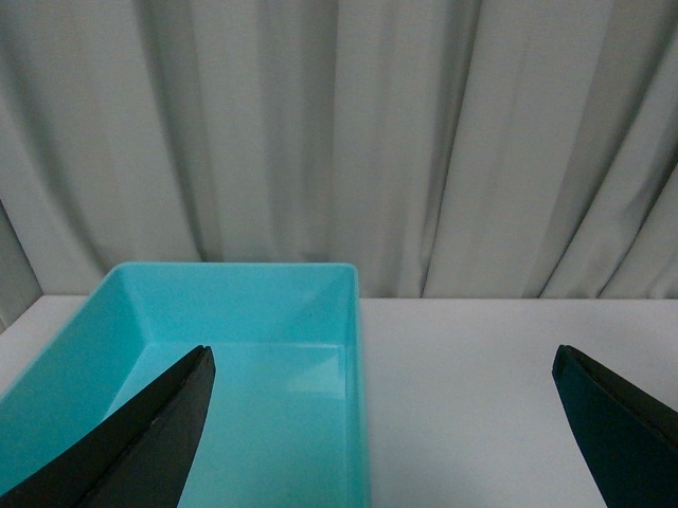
which of the point at (666, 361) and the point at (174, 381) does the camera see from farther away point at (666, 361)
depth of the point at (130, 55)
Use cm. Digits only. 37.5
What distance is the point at (531, 229) from the camera at? Use cm. Digits only. 48.6
The point at (604, 456) closer than 3 cm to the lens? no
Which is nearer to us in this shot, the point at (219, 460) or the point at (173, 422)? point at (173, 422)
Give the 3D distance separating the point at (666, 361) and the point at (174, 381). Use cm. Digits only. 55.8
